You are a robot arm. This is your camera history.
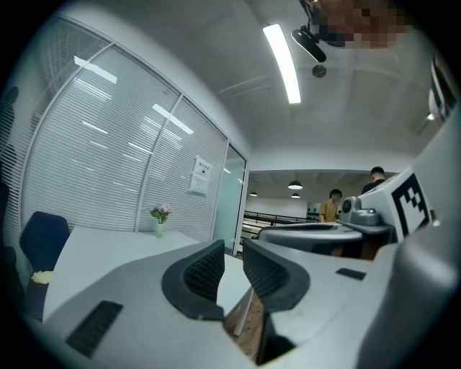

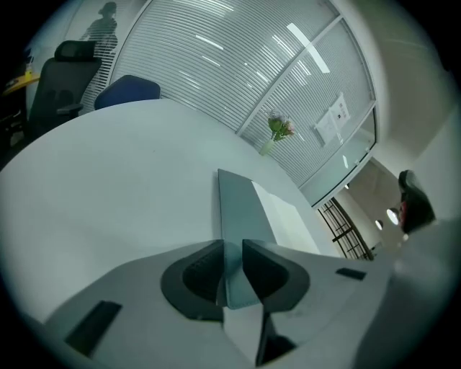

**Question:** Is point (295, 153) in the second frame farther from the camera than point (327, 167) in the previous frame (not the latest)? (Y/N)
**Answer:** N

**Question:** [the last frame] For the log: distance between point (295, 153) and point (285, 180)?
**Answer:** around 0.57 meters

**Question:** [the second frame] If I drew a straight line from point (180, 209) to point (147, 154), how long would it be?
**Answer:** around 0.11 meters

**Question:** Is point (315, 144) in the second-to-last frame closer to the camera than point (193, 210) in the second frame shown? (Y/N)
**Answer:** N

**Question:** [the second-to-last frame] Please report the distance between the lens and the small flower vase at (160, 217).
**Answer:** around 0.84 meters

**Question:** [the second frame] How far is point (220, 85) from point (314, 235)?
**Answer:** around 0.92 meters

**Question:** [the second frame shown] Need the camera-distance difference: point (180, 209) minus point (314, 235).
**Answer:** around -0.17 meters

